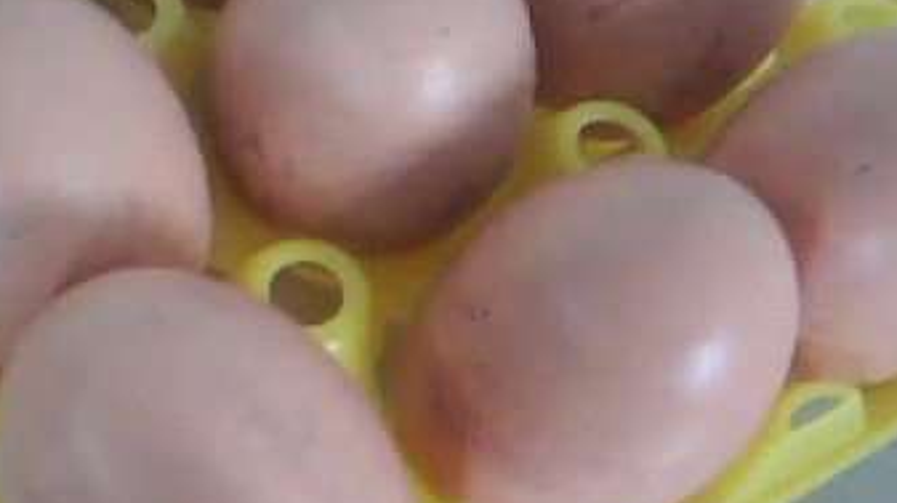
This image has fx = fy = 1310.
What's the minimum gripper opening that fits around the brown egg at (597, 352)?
0.050 metres
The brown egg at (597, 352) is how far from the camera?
0.144 metres
